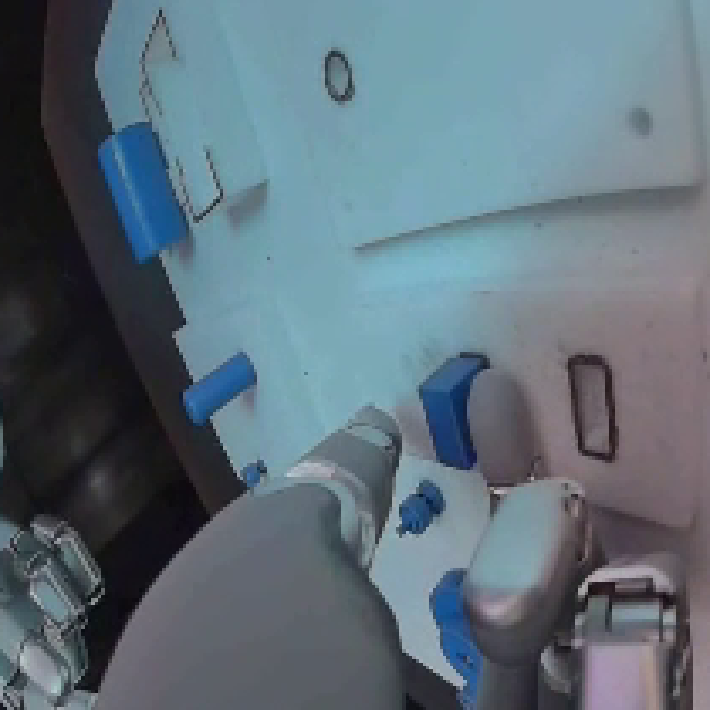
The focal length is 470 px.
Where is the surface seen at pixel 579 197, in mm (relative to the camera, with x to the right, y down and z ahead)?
(47, -30, 93)

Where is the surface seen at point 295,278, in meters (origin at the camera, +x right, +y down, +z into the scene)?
(-0.025, -0.026, 0.197)

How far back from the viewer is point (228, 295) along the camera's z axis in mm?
257

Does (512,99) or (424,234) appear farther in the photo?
(424,234)

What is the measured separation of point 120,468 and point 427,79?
1334mm

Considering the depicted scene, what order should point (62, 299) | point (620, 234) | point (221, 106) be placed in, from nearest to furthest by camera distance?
point (620, 234) → point (221, 106) → point (62, 299)

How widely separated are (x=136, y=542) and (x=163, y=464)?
19.3 centimetres

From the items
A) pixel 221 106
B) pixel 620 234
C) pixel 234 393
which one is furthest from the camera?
pixel 234 393

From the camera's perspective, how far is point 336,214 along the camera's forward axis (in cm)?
14.9

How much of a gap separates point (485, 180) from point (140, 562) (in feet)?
4.419

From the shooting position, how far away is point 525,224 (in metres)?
0.107

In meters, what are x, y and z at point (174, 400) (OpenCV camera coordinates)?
(-0.202, 0.032, 0.502)

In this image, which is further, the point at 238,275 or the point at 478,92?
the point at 238,275

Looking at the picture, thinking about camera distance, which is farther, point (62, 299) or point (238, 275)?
point (62, 299)

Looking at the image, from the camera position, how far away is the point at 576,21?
0.075m

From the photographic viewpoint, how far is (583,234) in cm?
9.6

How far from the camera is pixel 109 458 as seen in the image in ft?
3.938

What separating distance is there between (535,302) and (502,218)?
20 millimetres

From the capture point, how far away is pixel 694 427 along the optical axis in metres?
0.083

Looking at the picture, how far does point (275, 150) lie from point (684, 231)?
141mm

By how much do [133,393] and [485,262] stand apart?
4.066ft

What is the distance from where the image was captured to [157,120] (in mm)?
213

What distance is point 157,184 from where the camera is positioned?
0.804 feet
